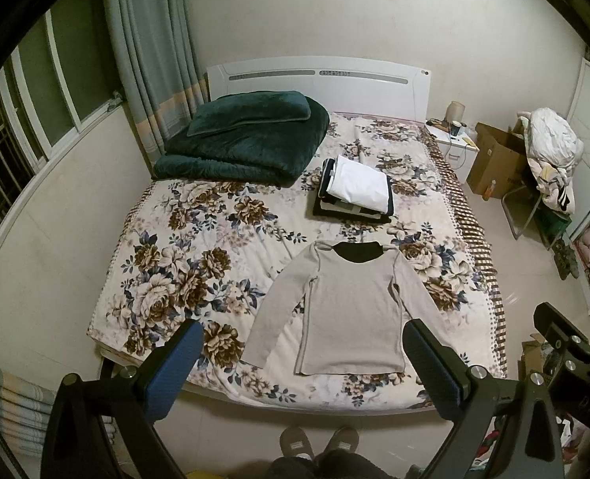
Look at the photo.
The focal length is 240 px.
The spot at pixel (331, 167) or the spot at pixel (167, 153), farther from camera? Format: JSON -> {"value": "spot at pixel (167, 153)"}
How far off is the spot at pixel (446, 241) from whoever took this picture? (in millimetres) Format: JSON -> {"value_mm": 868}
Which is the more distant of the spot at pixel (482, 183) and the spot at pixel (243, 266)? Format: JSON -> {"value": "spot at pixel (482, 183)"}
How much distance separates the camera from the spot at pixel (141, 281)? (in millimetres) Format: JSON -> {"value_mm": 827}
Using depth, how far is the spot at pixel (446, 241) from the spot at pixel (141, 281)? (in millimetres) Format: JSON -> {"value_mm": 1251}
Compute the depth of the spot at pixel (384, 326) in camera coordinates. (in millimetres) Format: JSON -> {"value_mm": 703}
